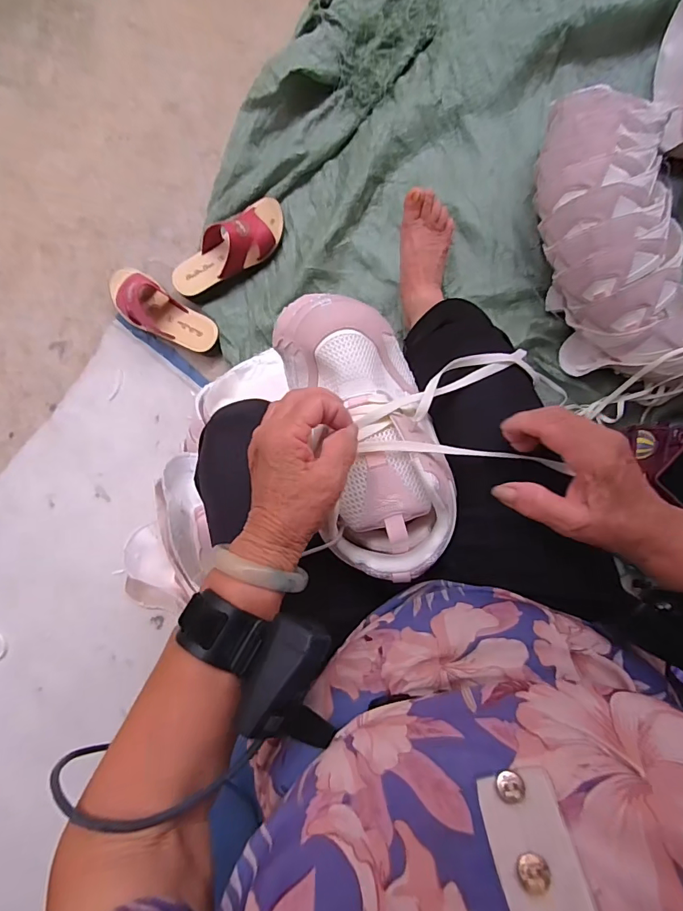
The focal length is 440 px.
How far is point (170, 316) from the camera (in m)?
0.752
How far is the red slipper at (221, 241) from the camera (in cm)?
76.3
